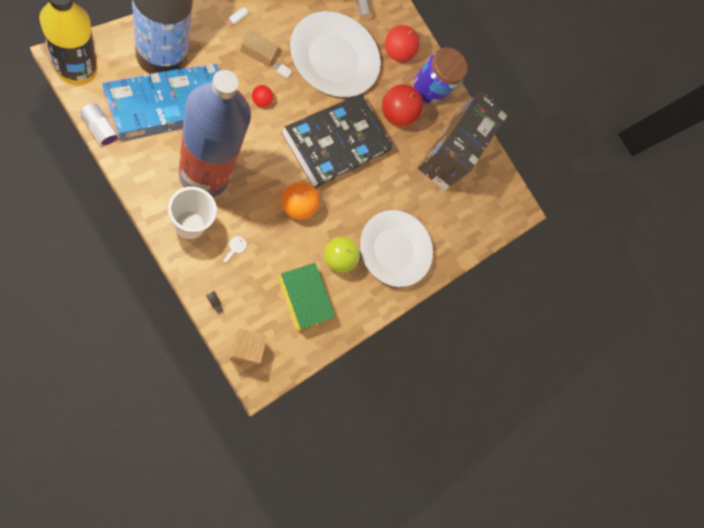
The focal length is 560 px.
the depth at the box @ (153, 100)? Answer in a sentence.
Relative to the camera, the box @ (153, 100) sits at a depth of 93.9 cm.
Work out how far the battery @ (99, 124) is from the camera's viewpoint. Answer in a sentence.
The distance between the lens and the battery @ (99, 124) is 90.5 cm.
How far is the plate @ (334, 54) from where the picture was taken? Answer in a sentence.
The plate @ (334, 54) is at a depth of 111.6 cm.
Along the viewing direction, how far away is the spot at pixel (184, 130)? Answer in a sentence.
The scene depth at the spot at pixel (184, 130) is 79.3 cm.
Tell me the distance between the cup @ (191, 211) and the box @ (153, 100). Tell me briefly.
Straight-line distance, the cup @ (191, 211) to the box @ (153, 100): 19.5 cm.
